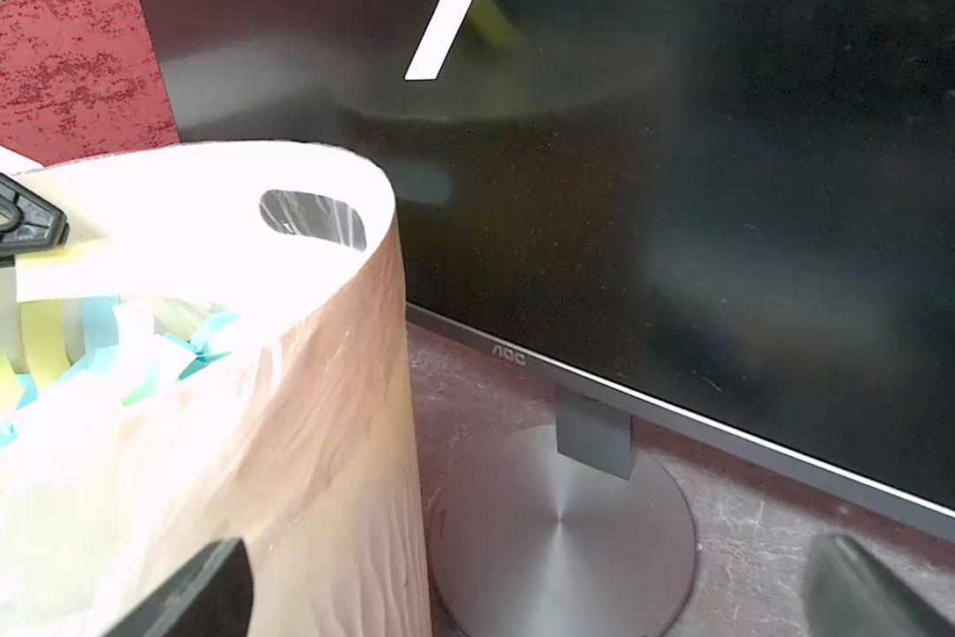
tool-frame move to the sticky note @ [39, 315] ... Left: 27.4 centimetres, down: 9.8 centimetres, forward: 21.6 centimetres.
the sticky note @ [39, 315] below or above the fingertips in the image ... Above.
